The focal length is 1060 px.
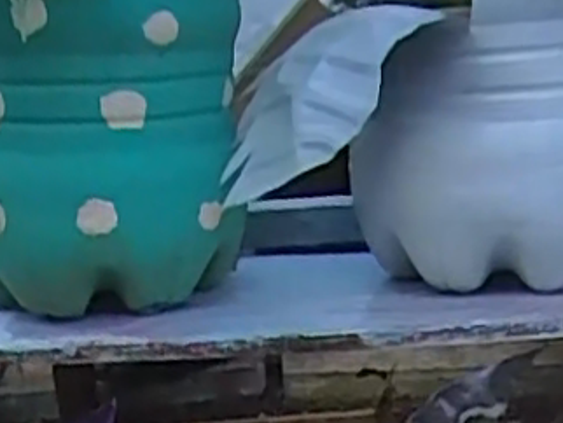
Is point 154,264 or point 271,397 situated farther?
point 271,397

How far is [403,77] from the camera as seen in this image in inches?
29.49

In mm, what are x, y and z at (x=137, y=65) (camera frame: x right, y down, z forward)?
(-102, -103, 746)

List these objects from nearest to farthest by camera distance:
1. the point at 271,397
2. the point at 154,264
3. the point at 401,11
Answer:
the point at 401,11 → the point at 154,264 → the point at 271,397

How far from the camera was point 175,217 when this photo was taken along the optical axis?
0.789m

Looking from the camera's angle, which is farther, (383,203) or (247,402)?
(247,402)

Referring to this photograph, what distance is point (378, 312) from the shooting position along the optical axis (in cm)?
80.2

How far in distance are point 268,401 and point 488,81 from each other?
0.667 meters

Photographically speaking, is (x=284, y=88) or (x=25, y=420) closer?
(x=284, y=88)

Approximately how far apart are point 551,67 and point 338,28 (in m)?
0.154

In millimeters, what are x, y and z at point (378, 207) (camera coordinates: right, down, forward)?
(78, -4, 860)

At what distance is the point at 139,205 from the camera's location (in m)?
0.773

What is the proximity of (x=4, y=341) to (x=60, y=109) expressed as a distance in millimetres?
176

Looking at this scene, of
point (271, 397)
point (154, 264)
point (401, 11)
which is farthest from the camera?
point (271, 397)

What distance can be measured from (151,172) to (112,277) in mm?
87

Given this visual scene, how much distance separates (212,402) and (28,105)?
63.9cm

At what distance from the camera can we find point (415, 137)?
2.534 feet

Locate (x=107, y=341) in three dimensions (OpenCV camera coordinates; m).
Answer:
(-0.126, 0.094, 0.766)

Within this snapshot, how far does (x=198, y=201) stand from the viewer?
799 mm

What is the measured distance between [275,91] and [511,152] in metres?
0.180

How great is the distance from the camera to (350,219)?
1.031m

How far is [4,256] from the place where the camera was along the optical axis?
788 mm

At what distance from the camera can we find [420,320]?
0.783m
